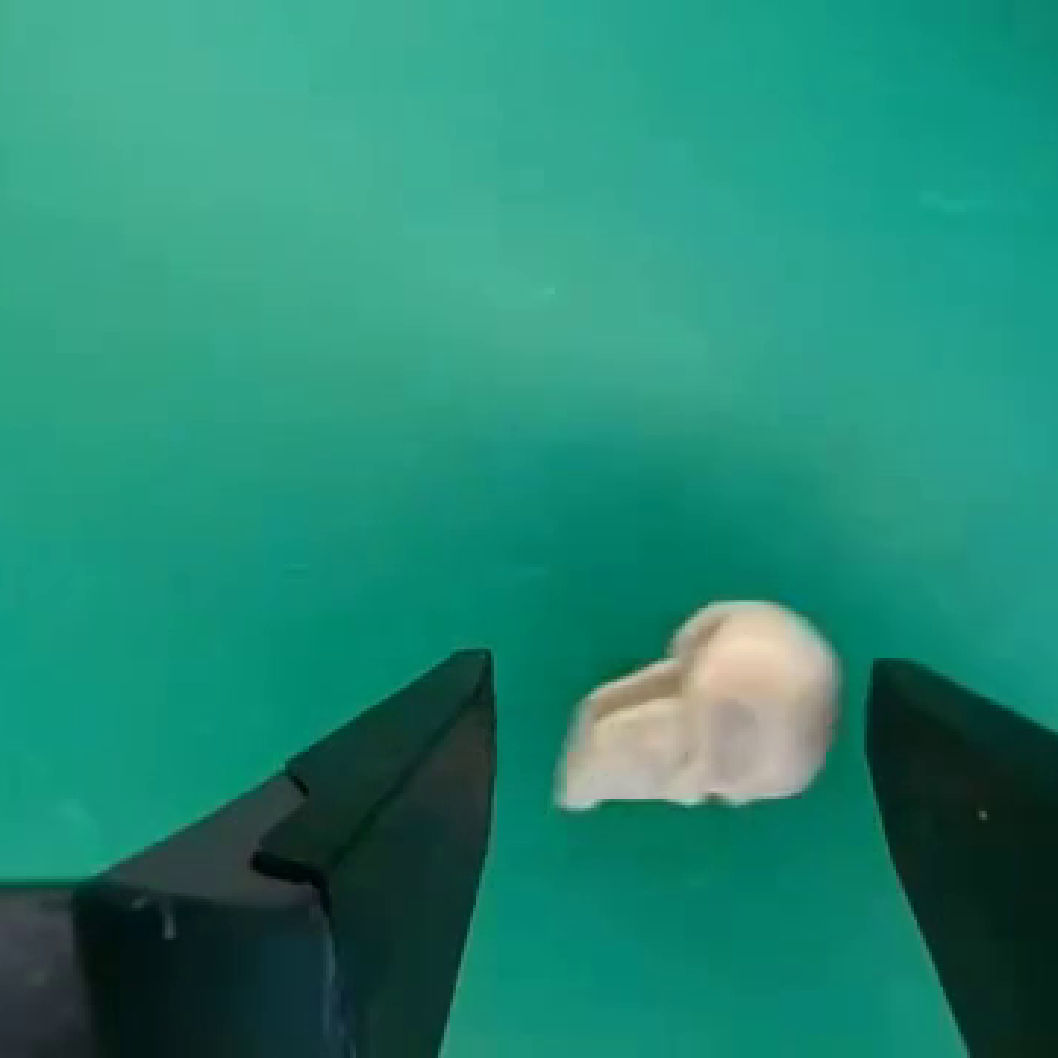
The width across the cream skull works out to 0.030m.
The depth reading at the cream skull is 0.107m.
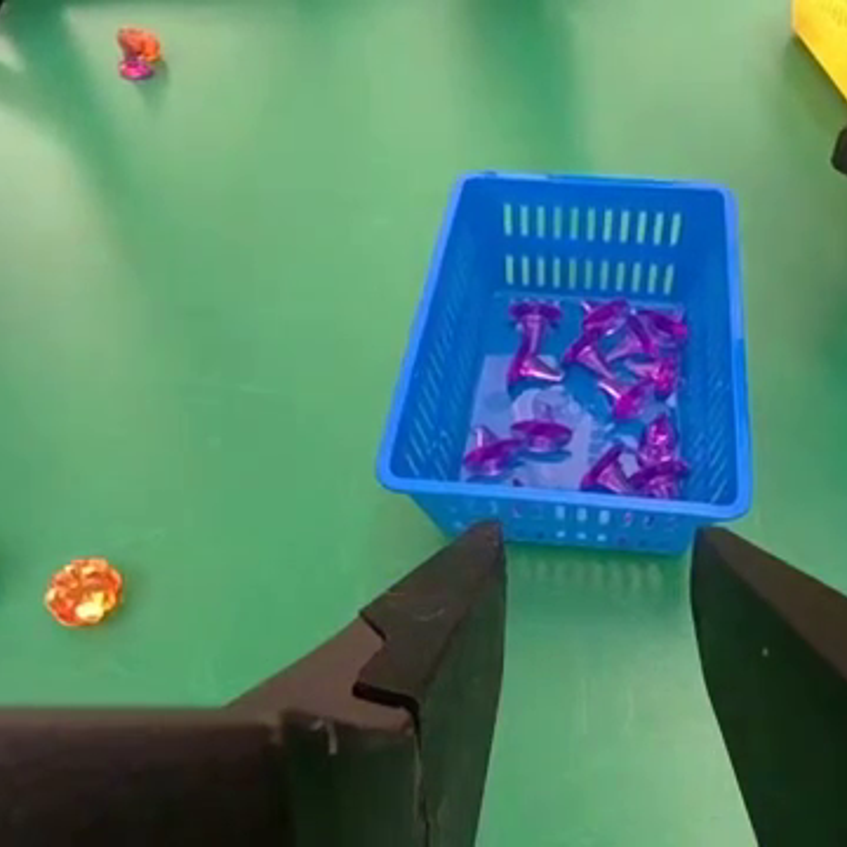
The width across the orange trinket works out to 0.026m.
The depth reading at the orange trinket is 0.260m.
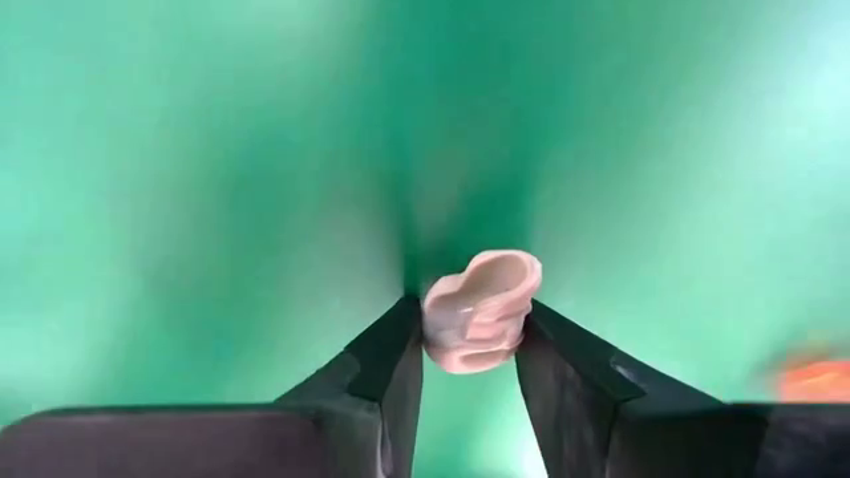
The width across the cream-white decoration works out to 0.023m.
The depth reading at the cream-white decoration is 0.091m.
